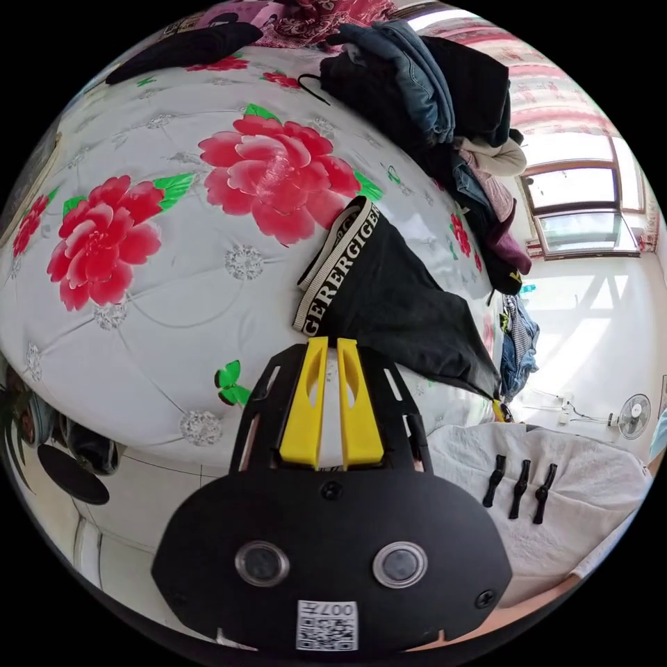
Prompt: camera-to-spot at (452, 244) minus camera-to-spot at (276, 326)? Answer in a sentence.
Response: The additional distance from the camera to the spot at (452, 244), beyond the spot at (276, 326), is 34.2 cm.

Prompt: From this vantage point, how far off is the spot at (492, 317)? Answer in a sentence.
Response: The spot at (492, 317) appears at a camera distance of 89.5 cm.

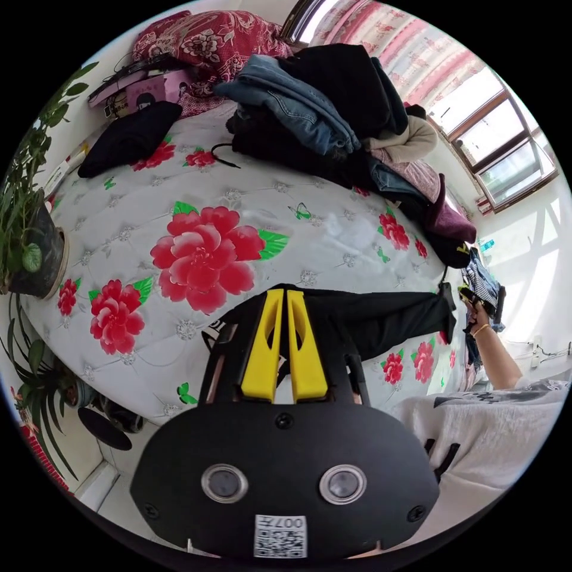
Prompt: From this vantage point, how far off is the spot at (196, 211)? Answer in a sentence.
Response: The spot at (196, 211) appears at a camera distance of 37.7 cm.

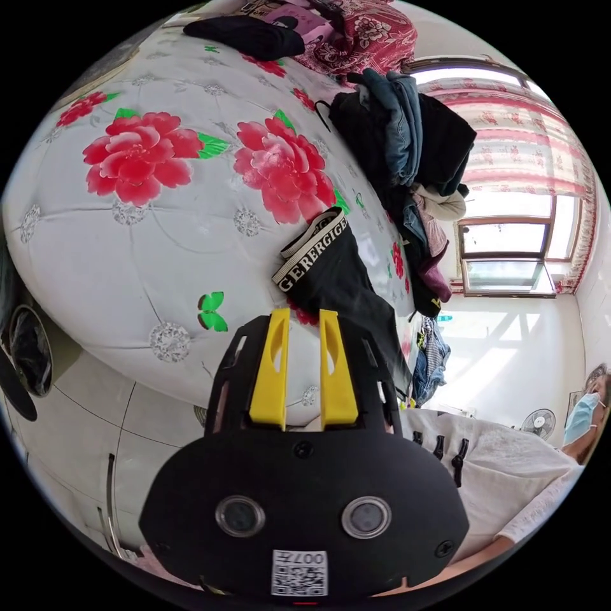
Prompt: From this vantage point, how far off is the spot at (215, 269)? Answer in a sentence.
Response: The spot at (215, 269) appears at a camera distance of 20.2 cm.

